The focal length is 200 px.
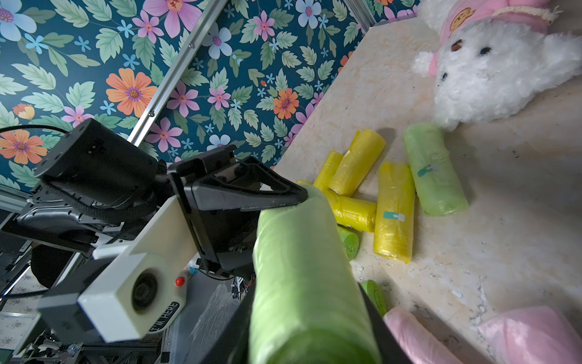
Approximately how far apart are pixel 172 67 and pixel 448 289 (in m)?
0.741

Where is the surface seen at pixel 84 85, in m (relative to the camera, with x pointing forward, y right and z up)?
(0.537, -0.573, 0.226)

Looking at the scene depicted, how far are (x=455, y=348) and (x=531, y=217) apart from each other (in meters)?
0.161

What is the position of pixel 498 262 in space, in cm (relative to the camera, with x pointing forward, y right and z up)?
(23.0, 22.3, -9.0)

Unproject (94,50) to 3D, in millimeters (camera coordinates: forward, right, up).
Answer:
(519, -527, 300)

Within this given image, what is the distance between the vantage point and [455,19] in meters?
0.318

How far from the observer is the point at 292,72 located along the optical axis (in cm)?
69.7

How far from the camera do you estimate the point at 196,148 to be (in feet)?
2.255

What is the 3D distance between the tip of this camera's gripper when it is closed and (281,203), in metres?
0.052

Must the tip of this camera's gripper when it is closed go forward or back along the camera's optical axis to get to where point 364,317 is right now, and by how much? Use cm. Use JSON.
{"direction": "back", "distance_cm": 2.6}

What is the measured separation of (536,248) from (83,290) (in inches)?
14.66

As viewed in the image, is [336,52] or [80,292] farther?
[336,52]

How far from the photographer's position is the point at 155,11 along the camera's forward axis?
528mm

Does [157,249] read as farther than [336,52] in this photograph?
No

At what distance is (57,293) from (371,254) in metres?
0.344

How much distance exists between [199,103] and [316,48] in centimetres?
42.3

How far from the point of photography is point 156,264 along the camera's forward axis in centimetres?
11.7

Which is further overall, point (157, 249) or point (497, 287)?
point (497, 287)

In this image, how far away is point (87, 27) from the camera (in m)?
0.497

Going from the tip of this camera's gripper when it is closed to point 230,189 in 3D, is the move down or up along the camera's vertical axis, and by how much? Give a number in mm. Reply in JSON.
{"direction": "up", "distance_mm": 43}

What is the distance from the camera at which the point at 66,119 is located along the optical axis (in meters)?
0.552

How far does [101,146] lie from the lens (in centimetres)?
16.4

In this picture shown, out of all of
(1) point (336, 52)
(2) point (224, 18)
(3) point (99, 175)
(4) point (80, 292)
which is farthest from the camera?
(1) point (336, 52)

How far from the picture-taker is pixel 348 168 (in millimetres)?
395

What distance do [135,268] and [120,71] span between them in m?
0.676

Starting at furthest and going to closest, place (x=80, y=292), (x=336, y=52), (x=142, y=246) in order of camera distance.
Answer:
1. (x=336, y=52)
2. (x=142, y=246)
3. (x=80, y=292)

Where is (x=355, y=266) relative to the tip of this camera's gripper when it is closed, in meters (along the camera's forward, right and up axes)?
(0.257, 0.090, -0.093)
